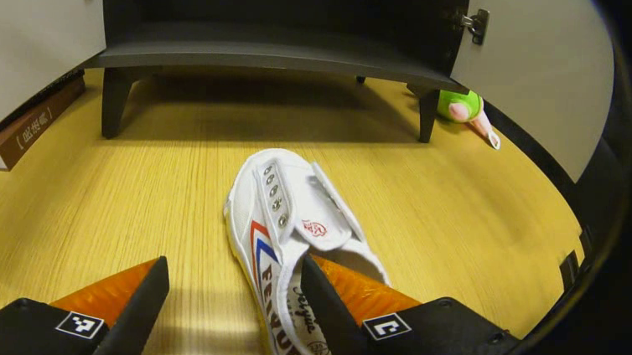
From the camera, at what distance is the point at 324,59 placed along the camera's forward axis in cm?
25.6

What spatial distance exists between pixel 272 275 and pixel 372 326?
78 mm

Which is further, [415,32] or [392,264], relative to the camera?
[415,32]

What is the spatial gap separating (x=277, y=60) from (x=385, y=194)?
0.199 metres

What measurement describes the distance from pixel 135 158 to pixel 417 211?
323 millimetres

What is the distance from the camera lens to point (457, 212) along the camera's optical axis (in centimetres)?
29.9

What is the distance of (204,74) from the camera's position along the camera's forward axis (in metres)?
0.459

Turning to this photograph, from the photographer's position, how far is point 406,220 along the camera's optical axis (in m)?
0.272

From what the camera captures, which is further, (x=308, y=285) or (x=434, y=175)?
(x=434, y=175)

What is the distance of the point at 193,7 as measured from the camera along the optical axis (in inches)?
13.62

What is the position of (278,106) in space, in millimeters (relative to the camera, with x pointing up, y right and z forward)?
(126, -56, 404)

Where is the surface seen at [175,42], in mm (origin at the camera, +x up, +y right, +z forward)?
(168, -146, 227)

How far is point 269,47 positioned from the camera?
10.18 inches

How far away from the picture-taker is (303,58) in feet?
0.813

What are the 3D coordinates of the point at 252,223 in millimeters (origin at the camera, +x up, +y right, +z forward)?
(-37, -42, 177)

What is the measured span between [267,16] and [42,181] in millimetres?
473

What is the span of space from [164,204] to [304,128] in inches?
8.79

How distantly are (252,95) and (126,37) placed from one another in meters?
0.234

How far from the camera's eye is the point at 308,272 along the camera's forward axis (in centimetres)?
14.1

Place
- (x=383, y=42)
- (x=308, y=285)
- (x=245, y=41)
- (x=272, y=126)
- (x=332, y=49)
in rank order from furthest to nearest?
(x=383, y=42), (x=272, y=126), (x=332, y=49), (x=245, y=41), (x=308, y=285)

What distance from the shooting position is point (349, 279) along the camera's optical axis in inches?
5.20

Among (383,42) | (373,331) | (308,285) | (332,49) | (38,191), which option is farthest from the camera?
(383,42)

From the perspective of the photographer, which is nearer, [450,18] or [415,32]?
[450,18]
